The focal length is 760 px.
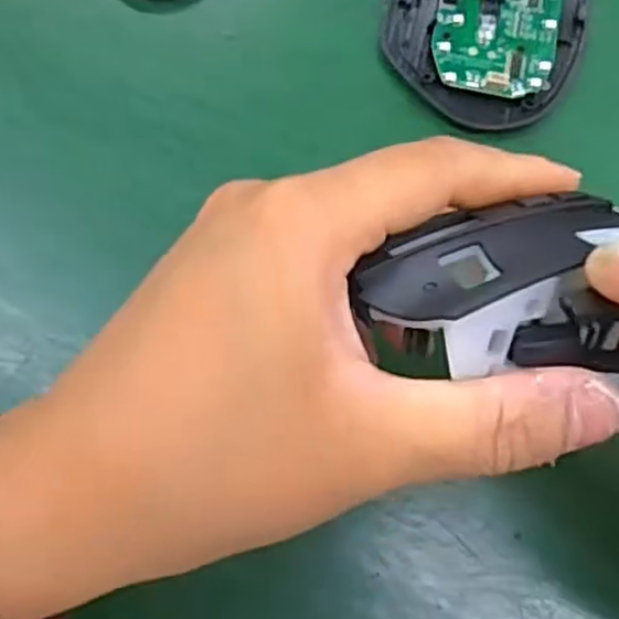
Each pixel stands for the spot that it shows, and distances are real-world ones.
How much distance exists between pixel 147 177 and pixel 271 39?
76 millimetres

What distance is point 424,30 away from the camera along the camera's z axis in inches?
11.25

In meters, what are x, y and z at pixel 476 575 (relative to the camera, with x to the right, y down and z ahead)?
(0.049, 0.078, 0.240)

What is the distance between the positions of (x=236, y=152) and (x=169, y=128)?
27mm

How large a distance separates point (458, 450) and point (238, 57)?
19.2 cm

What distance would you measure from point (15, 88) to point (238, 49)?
3.44 inches

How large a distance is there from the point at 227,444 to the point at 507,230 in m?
0.077

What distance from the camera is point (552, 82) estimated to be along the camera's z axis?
28.3 centimetres

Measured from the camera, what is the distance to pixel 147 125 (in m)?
0.278

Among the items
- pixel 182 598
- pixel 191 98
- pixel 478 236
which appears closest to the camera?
pixel 478 236

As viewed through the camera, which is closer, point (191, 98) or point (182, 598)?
point (182, 598)

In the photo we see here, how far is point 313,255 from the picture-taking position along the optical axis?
0.152 metres

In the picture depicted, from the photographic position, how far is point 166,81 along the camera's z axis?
282 millimetres

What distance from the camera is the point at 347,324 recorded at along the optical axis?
15.7cm

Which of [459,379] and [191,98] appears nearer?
[459,379]

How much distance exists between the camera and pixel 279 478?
14.4 centimetres

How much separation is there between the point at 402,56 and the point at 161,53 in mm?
92

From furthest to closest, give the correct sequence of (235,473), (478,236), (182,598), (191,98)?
(191,98), (182,598), (478,236), (235,473)

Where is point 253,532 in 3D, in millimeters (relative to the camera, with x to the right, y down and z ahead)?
(-11, 41, 146)

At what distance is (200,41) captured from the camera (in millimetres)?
289

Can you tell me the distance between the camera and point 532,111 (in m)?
0.283

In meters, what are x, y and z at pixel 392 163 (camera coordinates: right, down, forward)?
(0.018, -0.032, 0.165)

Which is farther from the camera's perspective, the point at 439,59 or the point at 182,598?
the point at 439,59
